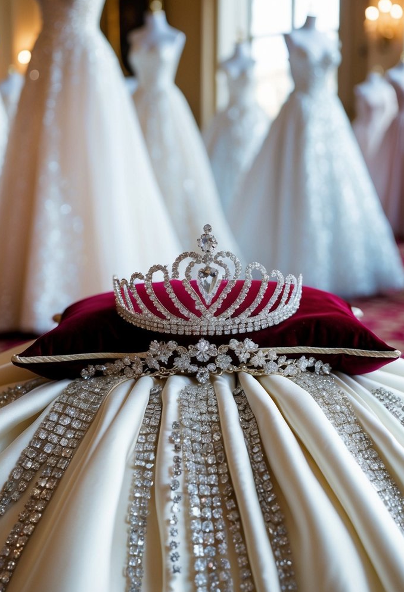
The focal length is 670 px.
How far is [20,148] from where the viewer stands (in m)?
2.97

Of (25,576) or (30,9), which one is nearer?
(25,576)

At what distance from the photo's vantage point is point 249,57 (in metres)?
5.95

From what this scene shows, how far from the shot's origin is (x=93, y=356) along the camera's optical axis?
1257mm

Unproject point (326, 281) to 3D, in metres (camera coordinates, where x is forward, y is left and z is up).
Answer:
(3.58, -0.66, 0.08)

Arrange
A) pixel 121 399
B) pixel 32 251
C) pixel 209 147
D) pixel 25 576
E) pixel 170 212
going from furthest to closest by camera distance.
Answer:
pixel 209 147, pixel 170 212, pixel 32 251, pixel 121 399, pixel 25 576

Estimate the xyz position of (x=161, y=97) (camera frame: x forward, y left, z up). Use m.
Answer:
(4.69, 0.29, 1.40)

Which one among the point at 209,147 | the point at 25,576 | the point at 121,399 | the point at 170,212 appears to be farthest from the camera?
the point at 209,147

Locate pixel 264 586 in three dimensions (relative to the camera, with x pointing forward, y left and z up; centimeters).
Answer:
(88, -8, -37)

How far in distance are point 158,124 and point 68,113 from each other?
1797 millimetres

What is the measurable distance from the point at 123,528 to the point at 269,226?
3041 mm

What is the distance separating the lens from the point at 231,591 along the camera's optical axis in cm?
89

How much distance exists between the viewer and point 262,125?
617 centimetres

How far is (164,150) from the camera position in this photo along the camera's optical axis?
179 inches

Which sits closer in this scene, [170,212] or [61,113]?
[61,113]

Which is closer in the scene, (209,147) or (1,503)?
(1,503)

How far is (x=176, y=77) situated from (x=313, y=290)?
883cm

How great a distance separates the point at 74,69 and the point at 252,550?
2.54 metres

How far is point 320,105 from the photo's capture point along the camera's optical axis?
387 cm

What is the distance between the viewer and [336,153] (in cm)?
381

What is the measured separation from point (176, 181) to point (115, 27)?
6898 millimetres

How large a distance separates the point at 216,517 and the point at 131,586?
0.15m

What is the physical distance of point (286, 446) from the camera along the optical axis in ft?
3.36
